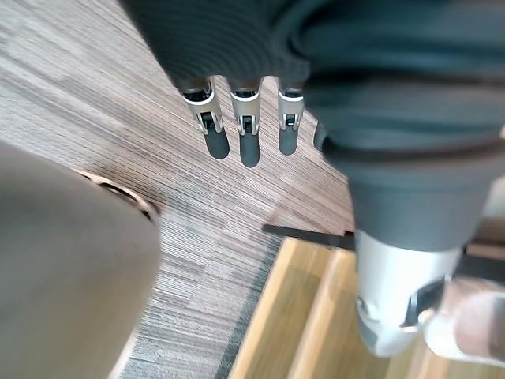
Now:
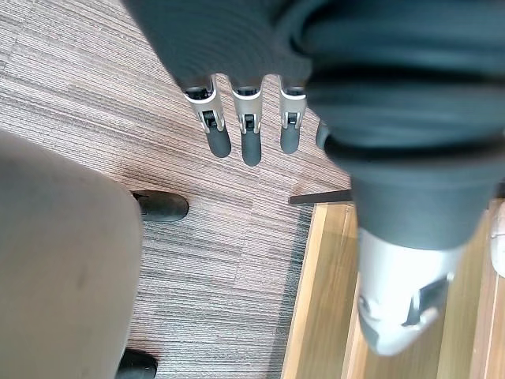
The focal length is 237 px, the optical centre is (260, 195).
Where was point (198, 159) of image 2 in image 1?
[179, 171]
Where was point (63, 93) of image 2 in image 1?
[57, 82]
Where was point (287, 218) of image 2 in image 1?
[257, 244]
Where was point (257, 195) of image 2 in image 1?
[231, 216]
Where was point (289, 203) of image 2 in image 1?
[261, 230]
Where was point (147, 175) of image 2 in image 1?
[123, 178]
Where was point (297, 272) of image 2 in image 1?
[255, 300]
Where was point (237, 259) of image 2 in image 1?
[197, 278]
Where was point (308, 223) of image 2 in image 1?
[276, 253]
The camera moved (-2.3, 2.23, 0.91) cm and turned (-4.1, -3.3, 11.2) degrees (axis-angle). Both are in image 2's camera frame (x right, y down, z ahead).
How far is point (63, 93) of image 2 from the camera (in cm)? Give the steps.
In image 1: (57, 82)
Lens distortion: small
Corrected for the turn = (57, 82) rotated by (4.1, 3.3, -11.2) degrees = (55, 107)
Disparity in y = 107 - 93 = 14 px
Pixels from centre = 107 - 195 = -88 px
Depth = (focal length * move down - pixels from centre * move ahead) / disparity = (237 * 2.23 - (-88) * 0.91) / 14 = (528.51 - (-80.08)) / 14 = 608.59 / 14 = 43.5 cm
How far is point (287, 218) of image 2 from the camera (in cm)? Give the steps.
In image 1: (257, 244)
Lens distortion: small
Corrected for the turn = (257, 244) rotated by (4.1, 3.3, -11.2) degrees = (278, 225)
Disparity in x = 278 - 287 = -9 px, too small to triangulate
Depth: about 60.3 cm
